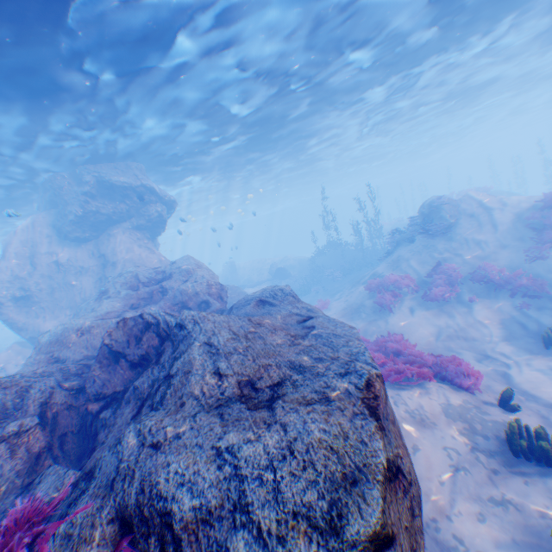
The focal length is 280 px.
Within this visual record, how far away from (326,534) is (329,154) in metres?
34.9

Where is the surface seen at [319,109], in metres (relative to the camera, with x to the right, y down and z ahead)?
(3.03, -11.54, 19.19)

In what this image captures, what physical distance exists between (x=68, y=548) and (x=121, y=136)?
1760 centimetres

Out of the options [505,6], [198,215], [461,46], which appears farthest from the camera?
[198,215]

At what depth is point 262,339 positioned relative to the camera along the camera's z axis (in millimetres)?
5215

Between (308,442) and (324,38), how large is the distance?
1526 centimetres

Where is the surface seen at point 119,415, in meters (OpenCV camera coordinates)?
(-2.74, 2.44, 4.83)

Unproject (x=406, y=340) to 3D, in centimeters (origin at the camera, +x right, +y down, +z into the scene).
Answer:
(496, 244, 1048)

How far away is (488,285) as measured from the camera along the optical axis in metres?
12.5

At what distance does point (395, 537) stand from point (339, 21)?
15507mm

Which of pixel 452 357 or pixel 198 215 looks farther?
pixel 198 215

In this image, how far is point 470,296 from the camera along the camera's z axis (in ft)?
40.8

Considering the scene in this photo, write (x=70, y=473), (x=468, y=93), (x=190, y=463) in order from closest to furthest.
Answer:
(x=190, y=463) < (x=70, y=473) < (x=468, y=93)

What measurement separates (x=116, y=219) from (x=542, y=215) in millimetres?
23541

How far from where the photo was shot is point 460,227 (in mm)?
15820

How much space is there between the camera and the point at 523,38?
56.6ft

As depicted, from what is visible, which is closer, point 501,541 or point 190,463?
point 190,463

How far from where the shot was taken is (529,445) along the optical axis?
5230mm

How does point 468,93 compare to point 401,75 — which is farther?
point 468,93

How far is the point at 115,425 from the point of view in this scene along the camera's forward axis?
459 cm

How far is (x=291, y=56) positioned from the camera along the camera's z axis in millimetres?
12570

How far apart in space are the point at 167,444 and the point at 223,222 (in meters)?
70.4

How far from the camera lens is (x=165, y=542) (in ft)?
7.83
